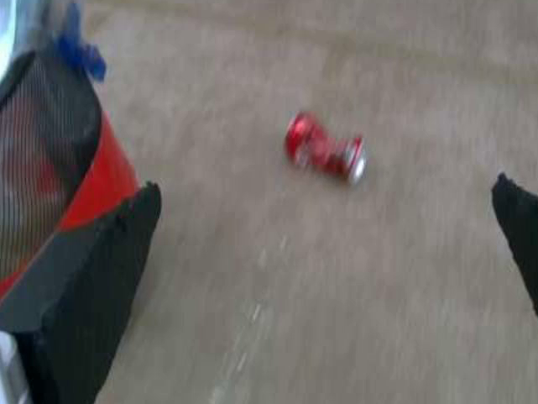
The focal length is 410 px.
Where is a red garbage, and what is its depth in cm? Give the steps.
Position in the image: (324, 147)
Opposite edges: (286, 133), (366, 161)
Size in pixels = √((366 − 286)² + (161 − 133)²) = 85 px
True size ≈ 12.1 cm
Depth = focal length × true size / size in pixels = 410 × 12.1 / 85 = 58.4 cm
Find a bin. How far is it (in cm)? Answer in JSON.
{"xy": [2, 174], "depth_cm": 27.1}
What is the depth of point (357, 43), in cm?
79.5
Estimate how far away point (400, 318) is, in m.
0.497
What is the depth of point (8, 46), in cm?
26.3
